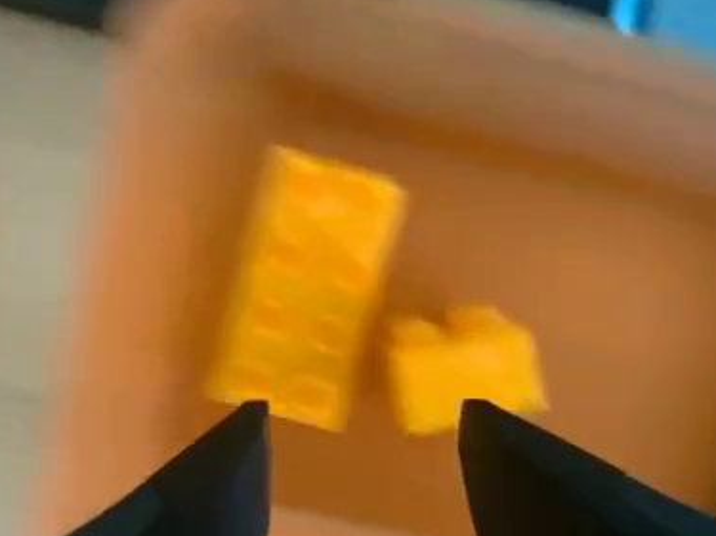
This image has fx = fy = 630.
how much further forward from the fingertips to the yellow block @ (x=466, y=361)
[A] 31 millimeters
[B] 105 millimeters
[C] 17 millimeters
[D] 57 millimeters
D
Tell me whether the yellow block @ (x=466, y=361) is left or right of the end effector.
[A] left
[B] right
B
